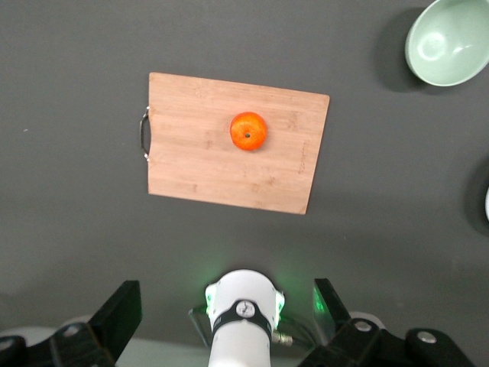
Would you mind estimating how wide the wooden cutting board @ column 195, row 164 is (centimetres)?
32.5 centimetres
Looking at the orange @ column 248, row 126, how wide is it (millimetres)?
64 millimetres
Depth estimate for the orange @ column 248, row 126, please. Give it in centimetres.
50.5 centimetres
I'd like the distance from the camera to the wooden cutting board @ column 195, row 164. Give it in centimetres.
58.9 centimetres
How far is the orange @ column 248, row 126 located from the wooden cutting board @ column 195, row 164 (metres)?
0.146 metres
